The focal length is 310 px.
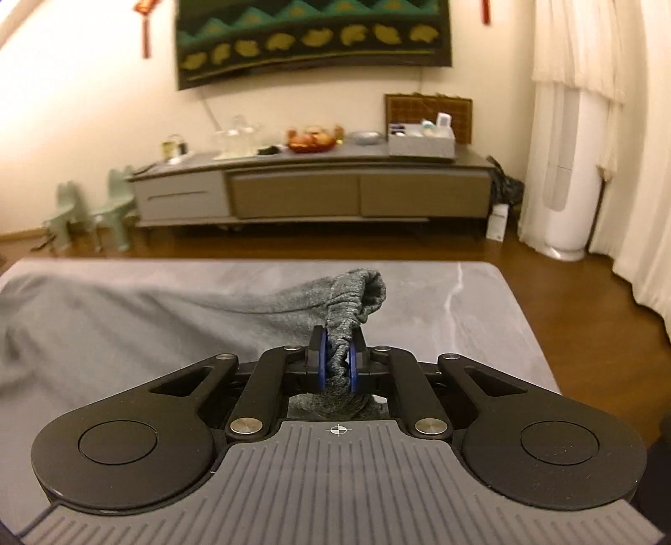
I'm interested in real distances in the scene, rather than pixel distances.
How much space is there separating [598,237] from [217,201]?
183.7cm

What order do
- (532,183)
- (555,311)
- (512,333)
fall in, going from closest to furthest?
(512,333) < (555,311) < (532,183)

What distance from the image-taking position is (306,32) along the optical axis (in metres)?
1.130

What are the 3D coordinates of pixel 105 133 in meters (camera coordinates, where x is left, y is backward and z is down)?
(1.635, -1.542, -0.979)

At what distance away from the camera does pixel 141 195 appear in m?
1.428

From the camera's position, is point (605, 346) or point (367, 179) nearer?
point (605, 346)

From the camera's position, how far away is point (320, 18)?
108.4cm

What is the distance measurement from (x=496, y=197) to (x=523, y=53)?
2.641 ft

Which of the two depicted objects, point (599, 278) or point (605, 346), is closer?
point (605, 346)

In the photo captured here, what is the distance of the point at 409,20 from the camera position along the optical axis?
3.425 ft

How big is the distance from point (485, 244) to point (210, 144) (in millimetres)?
1563

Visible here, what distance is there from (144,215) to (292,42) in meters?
1.197

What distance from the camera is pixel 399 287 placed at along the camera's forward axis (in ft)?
1.318

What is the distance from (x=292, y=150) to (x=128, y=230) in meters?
1.227

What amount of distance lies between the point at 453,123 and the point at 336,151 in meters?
0.606

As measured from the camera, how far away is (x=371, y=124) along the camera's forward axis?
4.719ft

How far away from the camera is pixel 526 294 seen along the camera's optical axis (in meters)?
1.084

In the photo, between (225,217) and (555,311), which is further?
(225,217)

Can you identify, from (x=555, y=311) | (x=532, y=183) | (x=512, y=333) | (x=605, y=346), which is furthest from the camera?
(x=532, y=183)

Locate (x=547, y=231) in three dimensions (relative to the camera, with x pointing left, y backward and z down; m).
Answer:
(-0.928, -1.203, -0.200)

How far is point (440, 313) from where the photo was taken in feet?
1.143

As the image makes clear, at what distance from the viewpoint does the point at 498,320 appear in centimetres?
32.3

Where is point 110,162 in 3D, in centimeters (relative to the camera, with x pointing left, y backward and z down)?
(162.1, -165.5, -79.1)
